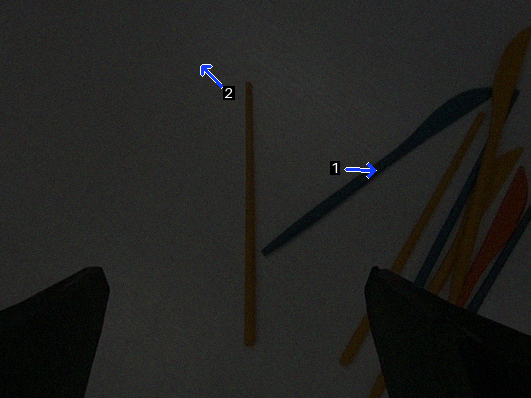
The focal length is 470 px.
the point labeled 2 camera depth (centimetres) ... 35
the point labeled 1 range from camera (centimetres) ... 32
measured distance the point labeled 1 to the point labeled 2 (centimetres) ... 15
